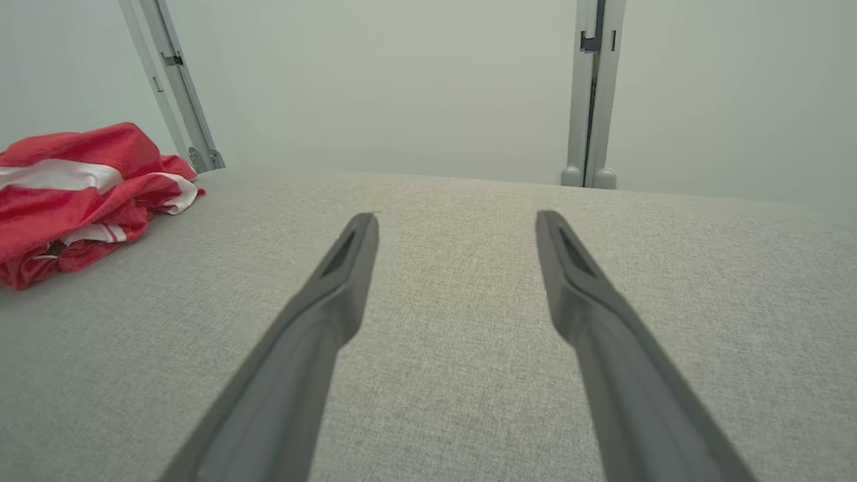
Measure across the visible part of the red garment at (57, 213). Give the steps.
Actual size ≈ 13.9 cm
Edges: (31, 137), (77, 269)
Size in pixels = √((77 − 31)² + (269 − 137)²) = 140 px
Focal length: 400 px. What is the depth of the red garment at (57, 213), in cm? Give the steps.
Depth = focal length × actual size ÷ size in pixels = 400 × 13.9 ÷ 140 = 39.7 cm
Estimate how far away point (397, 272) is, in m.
0.345
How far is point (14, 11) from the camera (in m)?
0.656
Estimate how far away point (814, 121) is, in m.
0.650
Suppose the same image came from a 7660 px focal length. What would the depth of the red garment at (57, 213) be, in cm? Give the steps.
Depth = focal length × actual size ÷ size in pixels = 7660 × 13.9 ÷ 140 = 760.5 cm
